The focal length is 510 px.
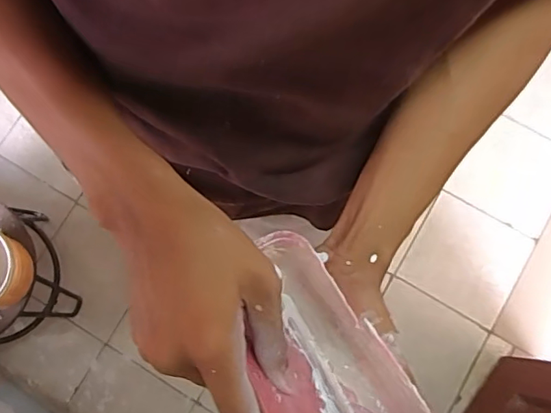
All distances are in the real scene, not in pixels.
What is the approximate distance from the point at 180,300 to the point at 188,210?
0.051 m

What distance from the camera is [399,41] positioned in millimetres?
305

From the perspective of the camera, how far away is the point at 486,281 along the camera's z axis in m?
1.664

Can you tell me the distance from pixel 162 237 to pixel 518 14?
0.944ft

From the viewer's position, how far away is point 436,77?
411 mm

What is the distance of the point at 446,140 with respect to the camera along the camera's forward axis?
408 millimetres

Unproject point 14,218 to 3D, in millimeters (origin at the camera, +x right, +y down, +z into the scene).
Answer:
(-546, 26, 974)

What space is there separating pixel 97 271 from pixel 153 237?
122.6cm

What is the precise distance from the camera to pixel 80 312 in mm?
1351

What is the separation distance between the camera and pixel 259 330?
27.8cm

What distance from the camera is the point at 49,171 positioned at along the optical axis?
4.580 feet

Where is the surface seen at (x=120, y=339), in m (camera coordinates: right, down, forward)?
(-0.444, 0.377, 1.369)

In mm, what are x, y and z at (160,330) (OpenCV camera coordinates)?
(-59, 62, 246)

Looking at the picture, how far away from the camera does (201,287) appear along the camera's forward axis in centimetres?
25.1

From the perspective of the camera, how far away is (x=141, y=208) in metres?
0.266
